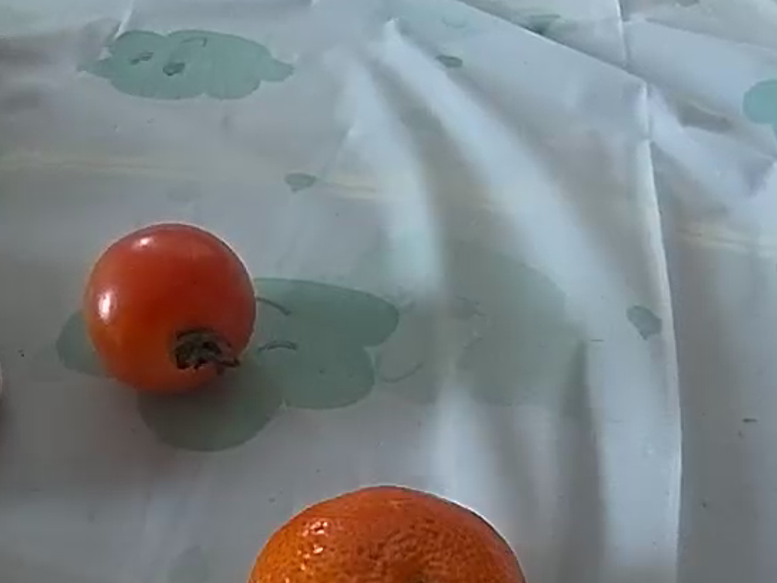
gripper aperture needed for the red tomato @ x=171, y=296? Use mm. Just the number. 31
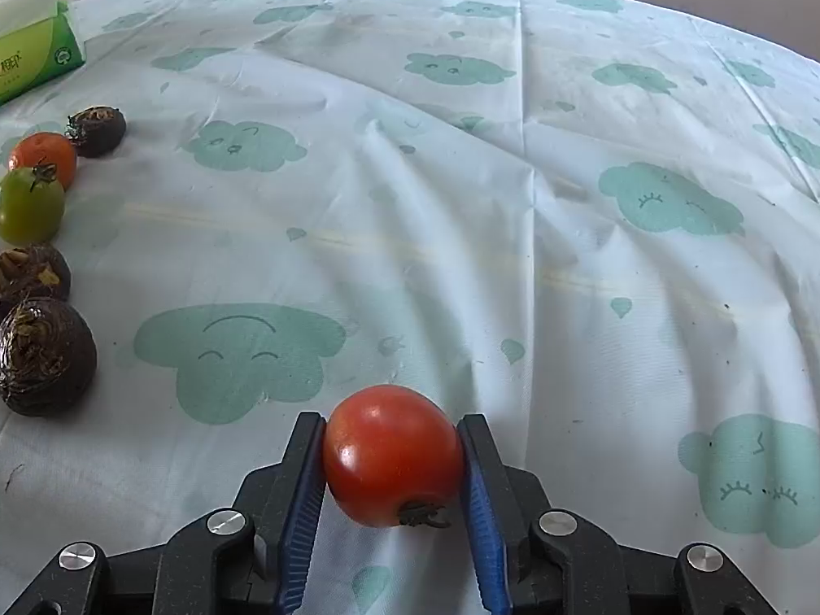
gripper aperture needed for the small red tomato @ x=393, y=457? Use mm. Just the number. 30
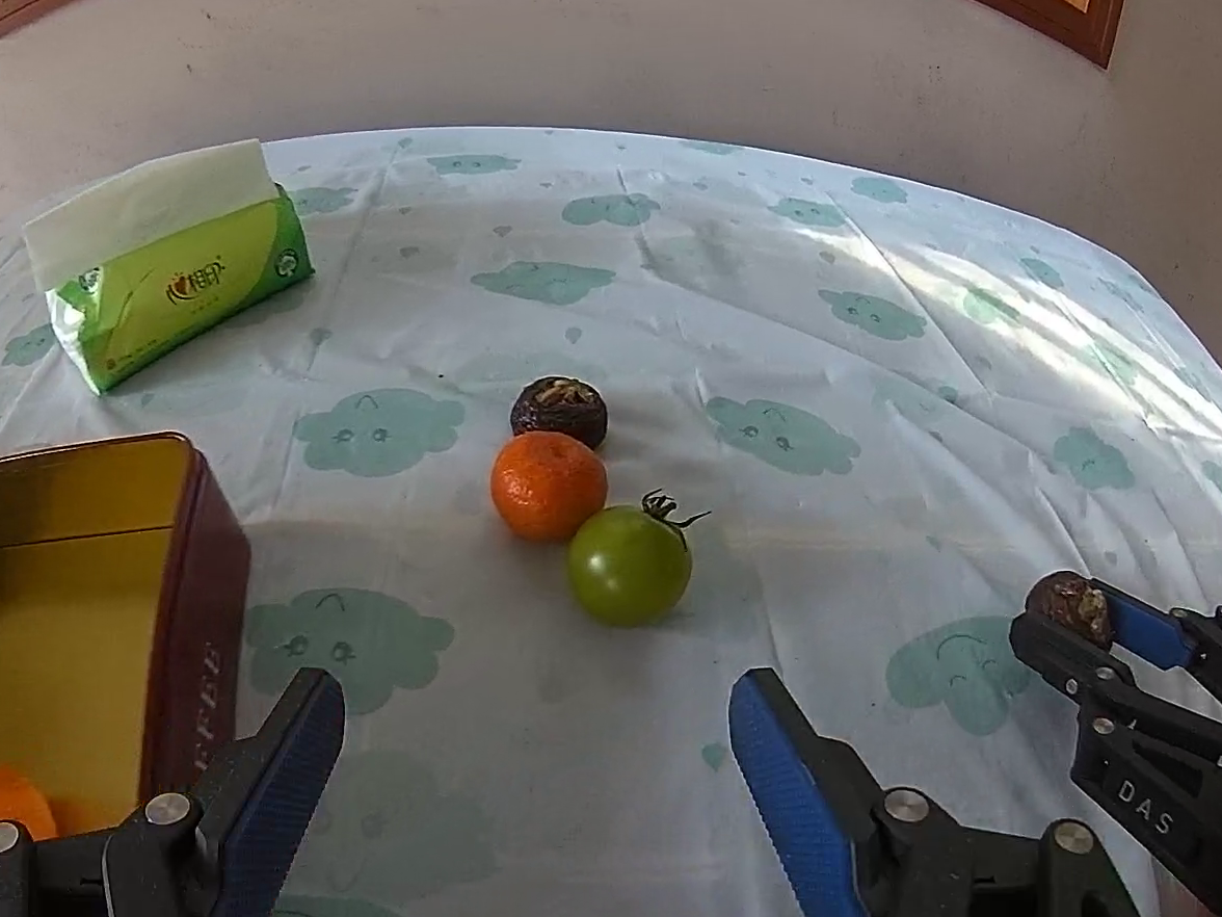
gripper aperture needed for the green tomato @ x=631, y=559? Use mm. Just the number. 36
